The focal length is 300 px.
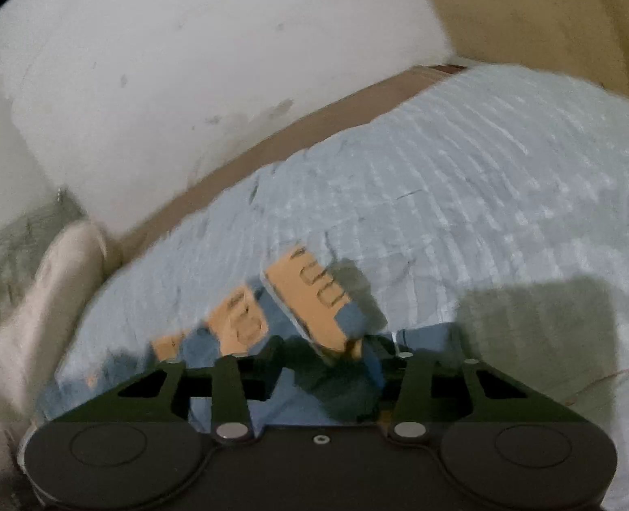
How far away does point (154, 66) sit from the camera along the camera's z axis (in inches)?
41.87

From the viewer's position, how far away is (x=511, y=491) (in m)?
0.030

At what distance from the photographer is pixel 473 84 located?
35.5cm

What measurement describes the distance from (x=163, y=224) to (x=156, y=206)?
53.5 centimetres

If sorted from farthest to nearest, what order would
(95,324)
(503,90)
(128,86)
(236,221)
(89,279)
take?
(128,86)
(89,279)
(95,324)
(236,221)
(503,90)

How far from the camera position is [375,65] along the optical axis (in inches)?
41.89

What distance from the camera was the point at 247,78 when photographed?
1.125 m

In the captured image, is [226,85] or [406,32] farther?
[226,85]

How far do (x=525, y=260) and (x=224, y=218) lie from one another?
43.1 centimetres

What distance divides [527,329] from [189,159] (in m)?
1.541

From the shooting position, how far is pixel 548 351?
0.103m

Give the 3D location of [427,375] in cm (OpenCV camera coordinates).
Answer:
(3.2, 3.4, 7.8)

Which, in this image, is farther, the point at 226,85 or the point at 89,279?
the point at 226,85

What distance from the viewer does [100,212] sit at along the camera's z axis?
5.163 feet

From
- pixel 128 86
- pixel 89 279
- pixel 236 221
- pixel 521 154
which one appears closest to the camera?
pixel 521 154

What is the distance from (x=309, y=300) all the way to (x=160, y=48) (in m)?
1.466

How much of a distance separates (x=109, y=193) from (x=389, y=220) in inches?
71.60

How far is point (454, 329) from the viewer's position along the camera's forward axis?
14.2 cm

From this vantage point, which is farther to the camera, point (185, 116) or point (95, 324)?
point (185, 116)

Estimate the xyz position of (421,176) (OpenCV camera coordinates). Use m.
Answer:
(0.101, -0.077, 0.273)

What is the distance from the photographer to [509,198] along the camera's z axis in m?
0.189

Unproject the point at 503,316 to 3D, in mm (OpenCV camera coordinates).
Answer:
(96, 30, 132)

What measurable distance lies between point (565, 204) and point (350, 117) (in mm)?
759
